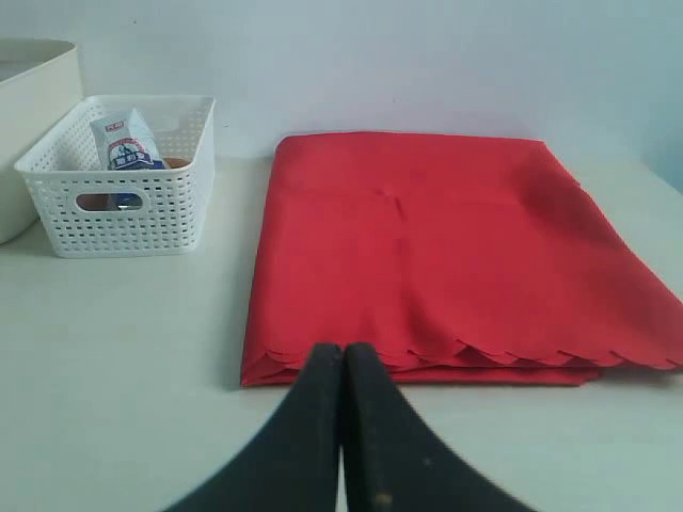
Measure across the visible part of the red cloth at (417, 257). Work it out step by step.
Actual size ~ 32.8 cm
Edges: (256, 258), (636, 257)
Size in the image = sqrt((636 - 256)**2 + (258 - 257)**2) = 380 px
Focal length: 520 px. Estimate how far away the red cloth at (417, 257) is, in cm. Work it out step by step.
Distance from the camera = focal length * actual size / size in the image = 520 * 32.8 / 380 = 44.9 cm
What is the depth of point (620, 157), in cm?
69.4
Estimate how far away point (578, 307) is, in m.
0.41
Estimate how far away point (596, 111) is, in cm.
65.9
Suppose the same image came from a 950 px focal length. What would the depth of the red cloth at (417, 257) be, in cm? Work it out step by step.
Distance from the camera = focal length * actual size / size in the image = 950 * 32.8 / 380 = 82.0 cm
